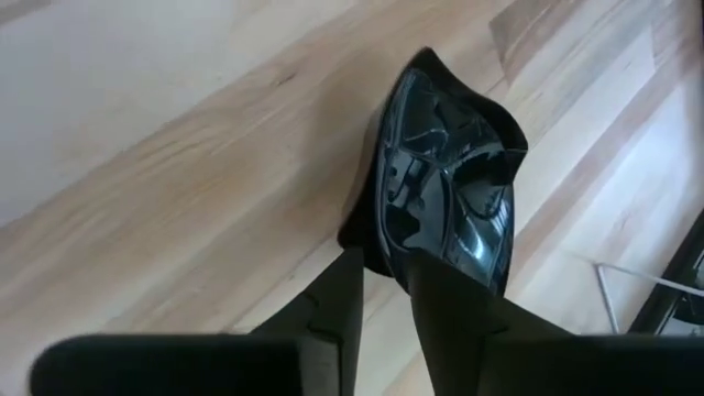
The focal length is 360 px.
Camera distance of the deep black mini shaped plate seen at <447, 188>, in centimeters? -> I'd say 14 cm.
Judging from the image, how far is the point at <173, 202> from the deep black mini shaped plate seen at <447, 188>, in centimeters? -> It's about 10 cm.
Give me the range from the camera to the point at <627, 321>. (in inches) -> Somewhere near 15 in.
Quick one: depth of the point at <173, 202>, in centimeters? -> About 13 cm from the camera.
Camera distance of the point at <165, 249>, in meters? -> 0.13 m from the camera.
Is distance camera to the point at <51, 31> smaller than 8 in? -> Yes.
